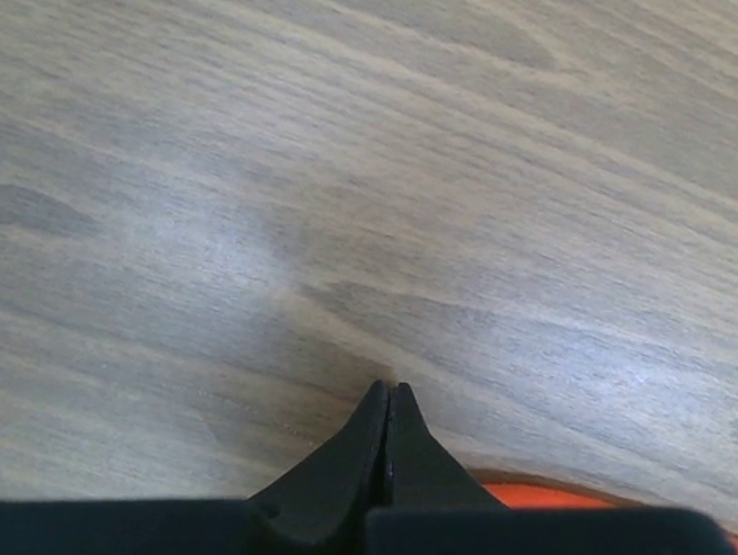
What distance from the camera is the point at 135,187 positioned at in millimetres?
146

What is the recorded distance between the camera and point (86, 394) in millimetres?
148

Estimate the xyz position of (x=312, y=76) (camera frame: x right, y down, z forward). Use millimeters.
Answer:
(-13, -47, 147)

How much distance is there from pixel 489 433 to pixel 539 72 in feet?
0.298

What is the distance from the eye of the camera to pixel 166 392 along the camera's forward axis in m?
0.149

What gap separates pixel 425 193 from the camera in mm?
150

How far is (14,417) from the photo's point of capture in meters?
0.148

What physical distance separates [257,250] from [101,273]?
3.6 centimetres

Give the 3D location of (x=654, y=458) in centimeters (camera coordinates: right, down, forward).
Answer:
(7.7, 4.9, 15.8)

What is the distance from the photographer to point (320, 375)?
0.151 meters

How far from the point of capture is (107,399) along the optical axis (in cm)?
14.9

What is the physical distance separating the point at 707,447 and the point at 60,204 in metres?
0.175

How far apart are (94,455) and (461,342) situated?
93 mm

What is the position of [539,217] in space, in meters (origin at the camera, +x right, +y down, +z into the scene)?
(0.043, -0.015, 0.152)

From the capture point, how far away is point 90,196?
0.146m

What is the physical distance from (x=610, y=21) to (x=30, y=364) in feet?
0.529

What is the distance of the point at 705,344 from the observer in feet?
0.514

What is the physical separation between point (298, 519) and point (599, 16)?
13.7 centimetres
